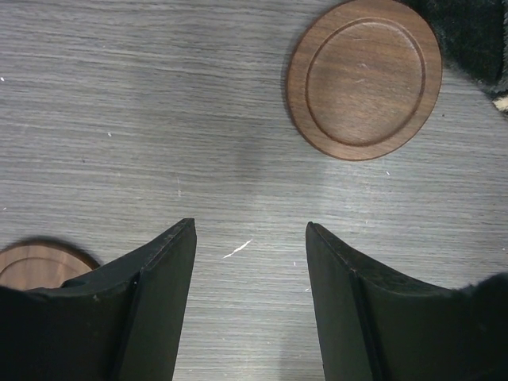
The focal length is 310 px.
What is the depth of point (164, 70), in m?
0.18
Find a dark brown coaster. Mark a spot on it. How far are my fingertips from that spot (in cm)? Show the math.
Where the fingertips would meet: at (249, 227), depth ≈ 14.9 cm
Dark brown coaster: at (363, 83), depth ≈ 17.8 cm
Ahead = object depth - fingertip depth = 17.8 - 14.9 = 2.9 cm
Right of the fingertips ≈ 6.5 cm
Down from the fingertips ≈ -7.9 cm
Distance = √(ahead² + right² + down²) = √(2.9² + 6.5² + (-7.9)²) = 10.6 cm
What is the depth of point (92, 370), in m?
0.06
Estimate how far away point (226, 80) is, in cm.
18.2
